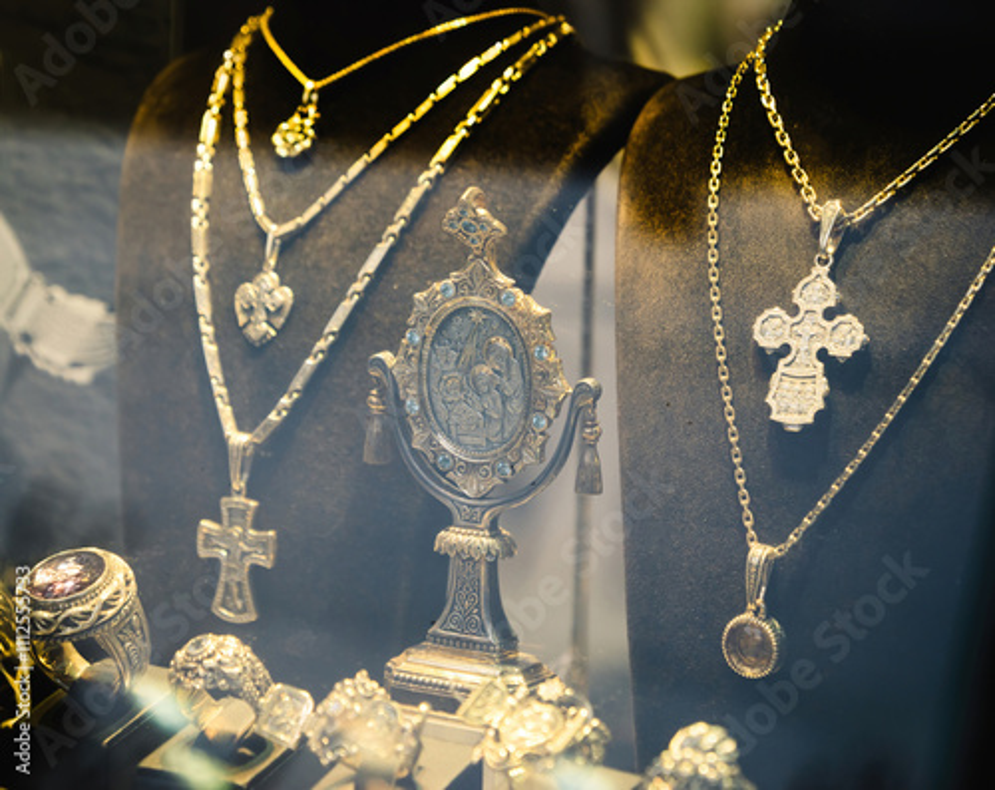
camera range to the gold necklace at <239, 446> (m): 0.427
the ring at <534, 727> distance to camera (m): 0.351
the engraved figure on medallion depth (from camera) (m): 0.384
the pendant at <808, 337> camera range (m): 0.371
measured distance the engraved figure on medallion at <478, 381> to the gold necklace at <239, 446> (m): 0.071
